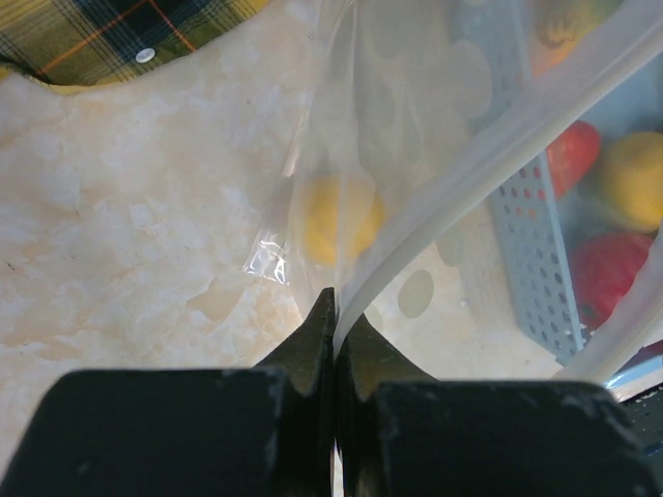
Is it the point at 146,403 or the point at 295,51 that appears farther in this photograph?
the point at 295,51

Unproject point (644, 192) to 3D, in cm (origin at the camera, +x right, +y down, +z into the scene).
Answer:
(22.4, -4.2, 29.1)

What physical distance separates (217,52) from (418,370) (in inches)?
10.33

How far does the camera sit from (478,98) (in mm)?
273

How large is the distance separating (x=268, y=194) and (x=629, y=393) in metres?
0.397

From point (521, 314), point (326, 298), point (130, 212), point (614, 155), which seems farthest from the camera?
point (521, 314)

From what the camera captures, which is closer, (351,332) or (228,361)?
(351,332)

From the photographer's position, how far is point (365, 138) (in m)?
0.283

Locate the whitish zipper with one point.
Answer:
[456, 171]

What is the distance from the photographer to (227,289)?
0.981 ft

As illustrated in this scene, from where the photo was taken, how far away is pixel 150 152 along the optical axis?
273 mm

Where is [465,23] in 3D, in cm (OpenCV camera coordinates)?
(8.8, -15.4, 27.4)

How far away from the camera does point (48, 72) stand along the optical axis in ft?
0.796

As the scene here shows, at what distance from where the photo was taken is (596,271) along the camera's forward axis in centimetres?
30.8

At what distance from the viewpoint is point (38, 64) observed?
0.784ft

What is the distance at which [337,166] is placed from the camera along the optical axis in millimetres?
284

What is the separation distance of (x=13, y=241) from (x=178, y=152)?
123 millimetres

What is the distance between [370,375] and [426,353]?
28.0 centimetres
